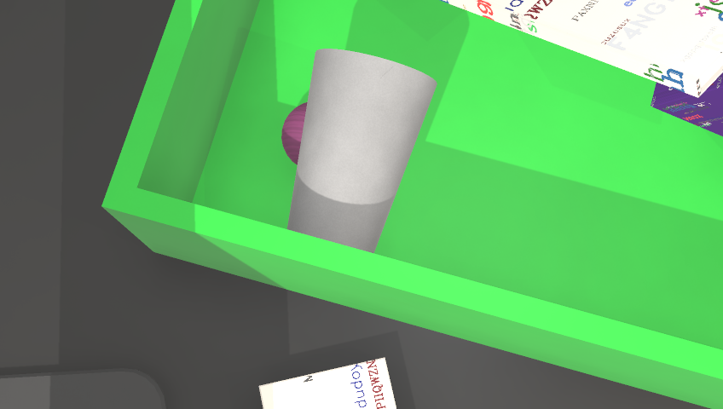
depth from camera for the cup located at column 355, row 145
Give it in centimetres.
~48.6 centimetres
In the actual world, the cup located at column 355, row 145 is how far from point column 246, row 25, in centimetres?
~15.1 centimetres
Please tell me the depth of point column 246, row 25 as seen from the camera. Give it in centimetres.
~59.0 centimetres
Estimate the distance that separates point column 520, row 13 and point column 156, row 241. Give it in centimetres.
~23.6 centimetres
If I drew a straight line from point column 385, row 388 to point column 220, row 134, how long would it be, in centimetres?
~19.1 centimetres
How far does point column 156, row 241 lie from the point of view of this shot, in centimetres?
~52.1 centimetres
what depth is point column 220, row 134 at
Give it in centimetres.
~58.5 centimetres
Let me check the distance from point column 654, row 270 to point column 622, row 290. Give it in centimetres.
~2.4 centimetres
